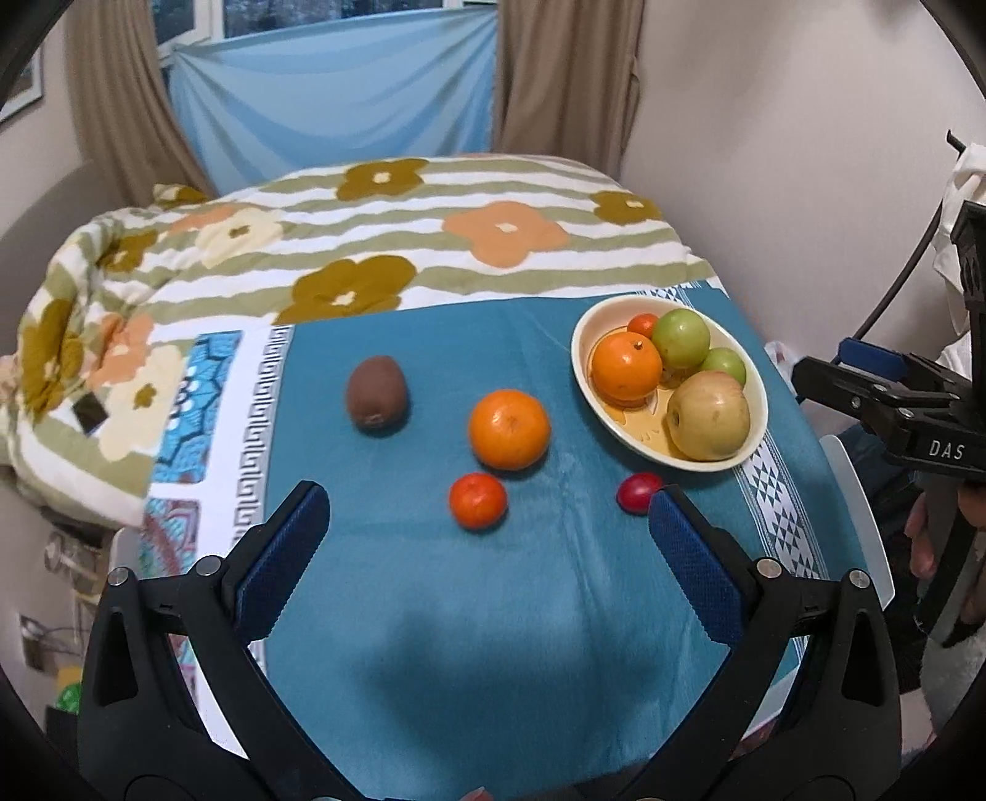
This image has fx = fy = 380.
Which side of the image centre is crowded by the blue cloth at (x=265, y=106), left or right?
left
Reading the objects left to right like words in a sentence, does the red fruit at (x=635, y=493) come after or before the kiwi?
after
Suppose the red fruit at (x=635, y=493) gets towed away from the kiwi. Which side of the red fruit at (x=635, y=493) is at the back, right or left?
left
Pulling the blue cloth at (x=265, y=106) to centre it in the picture: is the leading edge its right or left side?
right
